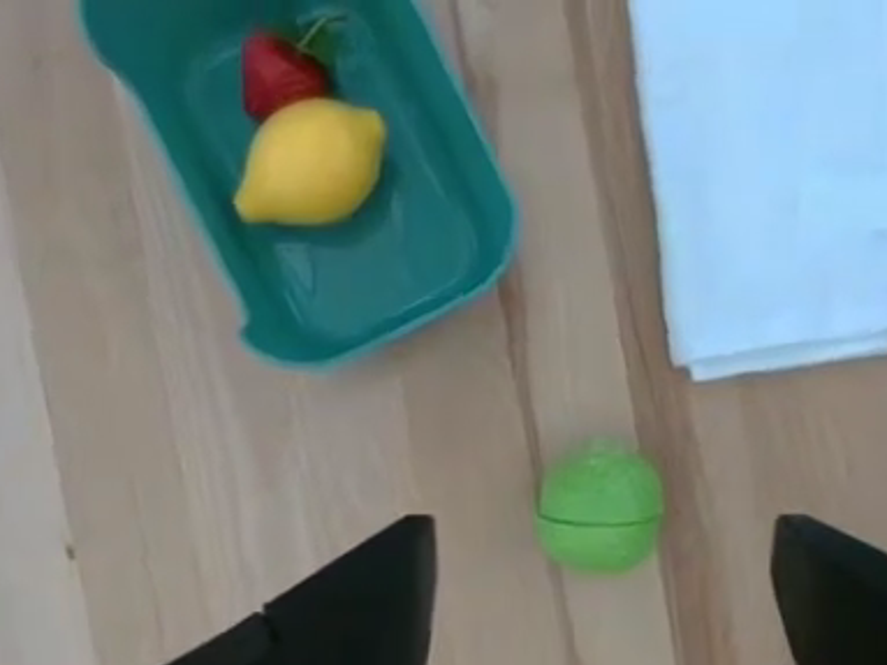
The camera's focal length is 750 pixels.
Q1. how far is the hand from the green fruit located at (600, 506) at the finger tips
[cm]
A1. Around 16.8 centimetres.

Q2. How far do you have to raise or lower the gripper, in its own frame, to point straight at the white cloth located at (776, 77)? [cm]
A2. Up 8.5 centimetres.

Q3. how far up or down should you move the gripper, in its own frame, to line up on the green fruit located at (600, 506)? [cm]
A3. Down 6.8 centimetres.

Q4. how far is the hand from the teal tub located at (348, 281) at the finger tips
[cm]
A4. Around 22.6 centimetres.

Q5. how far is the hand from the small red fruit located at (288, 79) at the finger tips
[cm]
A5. Around 24.2 centimetres.

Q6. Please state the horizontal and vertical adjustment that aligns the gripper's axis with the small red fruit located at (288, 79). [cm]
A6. Left 10.4 centimetres; up 8.1 centimetres.

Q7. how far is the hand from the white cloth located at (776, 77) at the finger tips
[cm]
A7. Around 27.1 centimetres.

